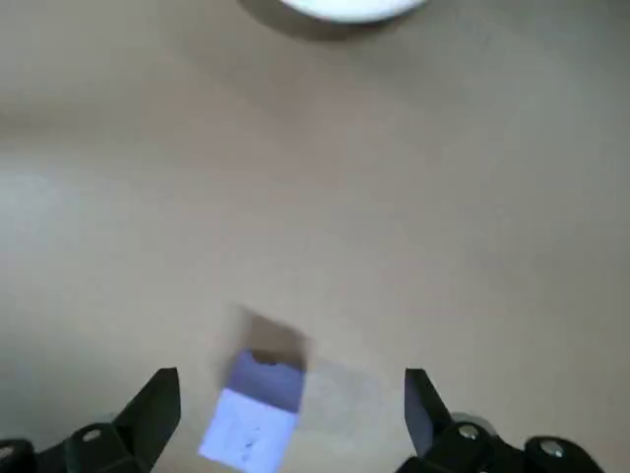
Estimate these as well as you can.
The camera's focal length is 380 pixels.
- I need the distance from the fingertips to the purple block at <258, 415>. Answer in mm. A rough figure will do. Just the number.
= 156
